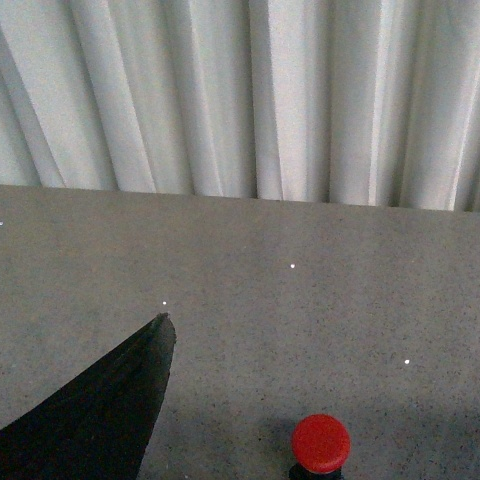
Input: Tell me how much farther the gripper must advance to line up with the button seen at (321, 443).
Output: Approximately 7.7 centimetres.
